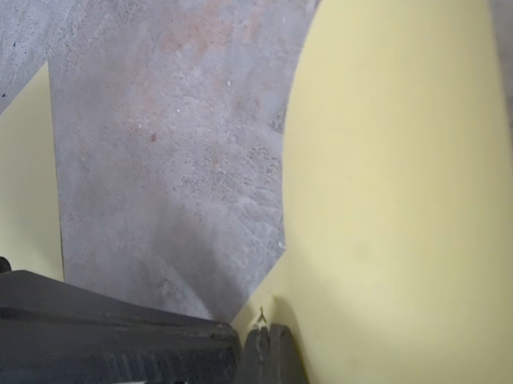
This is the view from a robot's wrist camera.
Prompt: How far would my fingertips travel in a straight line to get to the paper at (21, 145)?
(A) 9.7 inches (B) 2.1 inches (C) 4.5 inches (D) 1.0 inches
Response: (A) 9.7 inches

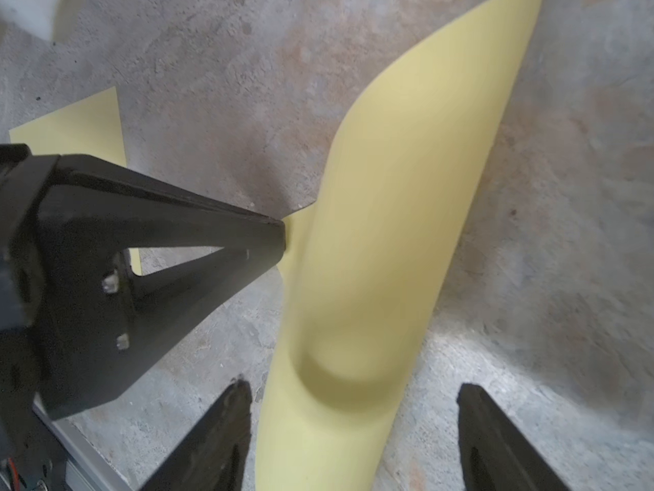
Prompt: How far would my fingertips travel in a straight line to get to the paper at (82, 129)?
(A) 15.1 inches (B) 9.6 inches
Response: (B) 9.6 inches

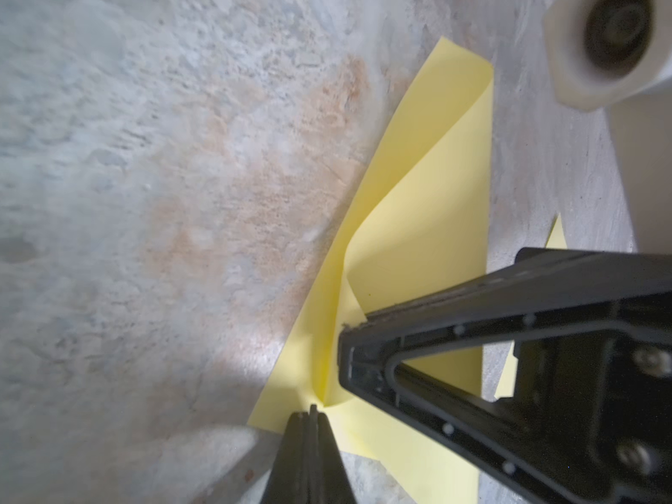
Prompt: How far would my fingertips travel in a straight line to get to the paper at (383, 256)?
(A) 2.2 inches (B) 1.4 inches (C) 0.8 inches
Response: (A) 2.2 inches

